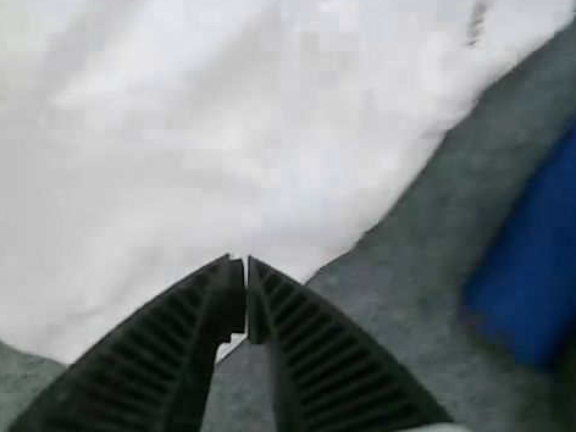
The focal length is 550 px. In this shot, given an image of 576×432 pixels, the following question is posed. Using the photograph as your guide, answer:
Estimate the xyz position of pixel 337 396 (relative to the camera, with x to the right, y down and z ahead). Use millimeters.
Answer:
(8, 28, 89)

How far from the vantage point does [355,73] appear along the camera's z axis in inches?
7.11

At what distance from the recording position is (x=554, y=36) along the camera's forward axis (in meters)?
0.184

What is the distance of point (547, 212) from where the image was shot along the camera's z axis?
182 millimetres

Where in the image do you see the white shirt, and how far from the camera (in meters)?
(197, 98), 0.177 meters

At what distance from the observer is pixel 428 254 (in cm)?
20.0

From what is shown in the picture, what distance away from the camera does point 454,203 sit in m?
0.196

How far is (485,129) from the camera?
0.190m

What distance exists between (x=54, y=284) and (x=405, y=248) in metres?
0.123

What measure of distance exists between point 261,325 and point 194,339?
0.052 ft

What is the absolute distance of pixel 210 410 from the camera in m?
0.206

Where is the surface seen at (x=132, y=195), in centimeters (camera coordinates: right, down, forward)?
(-5.2, -0.7, 18.4)

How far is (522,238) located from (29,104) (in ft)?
0.539

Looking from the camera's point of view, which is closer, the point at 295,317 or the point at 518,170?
the point at 295,317

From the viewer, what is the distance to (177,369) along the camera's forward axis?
9.4 centimetres

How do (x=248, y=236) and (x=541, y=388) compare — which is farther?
(x=541, y=388)

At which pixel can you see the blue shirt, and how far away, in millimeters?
(574, 243), 179 millimeters

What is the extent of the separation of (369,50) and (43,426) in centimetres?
14.3

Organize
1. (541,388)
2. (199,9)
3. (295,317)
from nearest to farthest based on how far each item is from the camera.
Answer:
(295,317)
(199,9)
(541,388)
